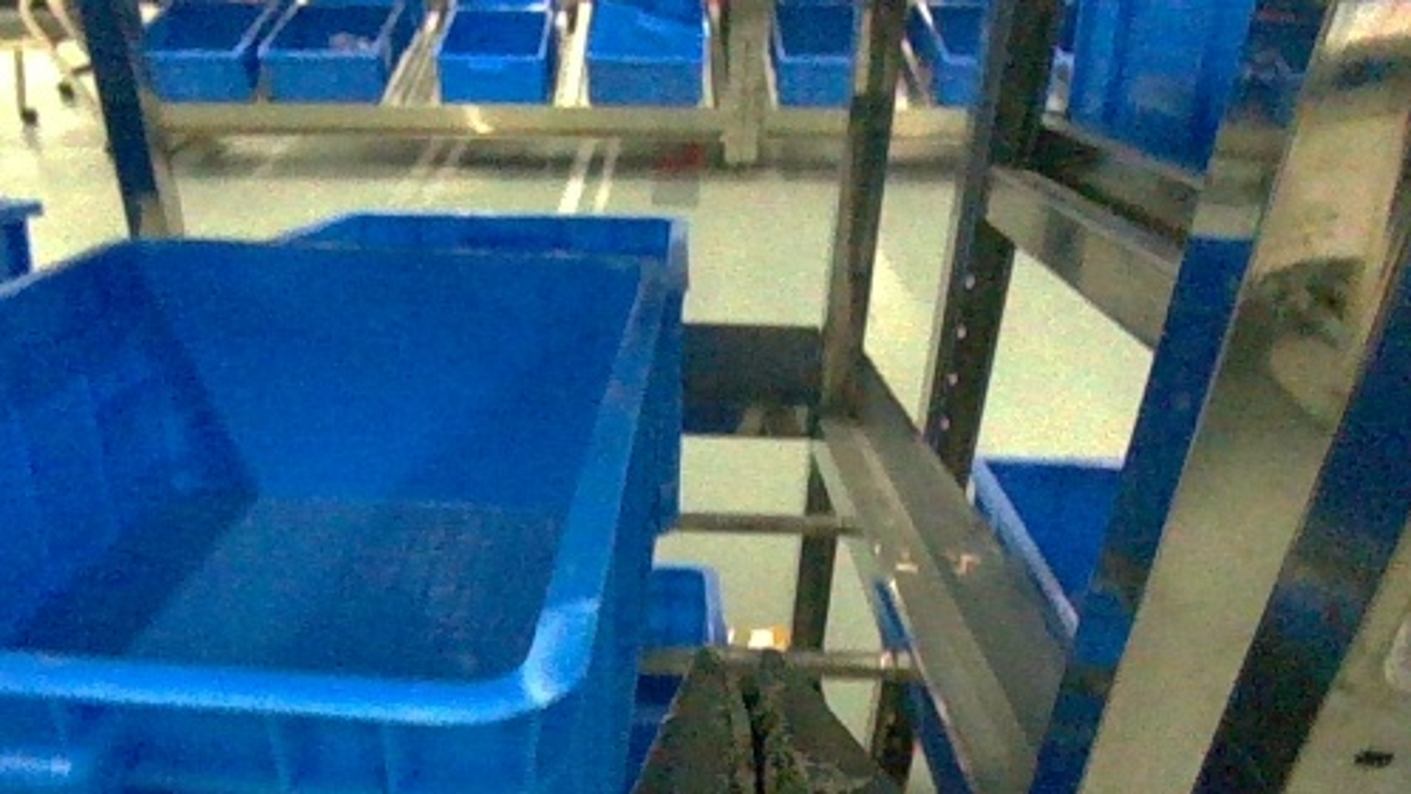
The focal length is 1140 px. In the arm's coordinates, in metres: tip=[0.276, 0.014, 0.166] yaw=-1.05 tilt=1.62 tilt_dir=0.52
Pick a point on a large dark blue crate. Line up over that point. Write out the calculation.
Large dark blue crate: pixel (304, 710)
Going straight down, the gripper lands at: (709, 786)
Error right in the image ≈ -0.075 m
Error up in the image ≈ 0.121 m
Image right, in the arm's axes = (cos(yaw), sin(yaw)) = (cos(-1.05), sin(-1.05)) = (0.498, -0.867)
Image up, in the arm's axes = (-sin(yaw), cos(yaw)) = (0.867, 0.498)
Move = error right × image right + error up × image up = -0.075 × (0.498, -0.867) + 0.121 × (0.867, 0.498) = (0.068, 0.125) m
Goal = tip + move = (0.276, 0.014) + (0.068, 0.125) = (0.344, 0.139) m
Length of the move = √(0.068² + 0.125²) = 0.142 m
Lined up to begin with (within 0.02 m)? 0.142 ≥ 0.02, so no
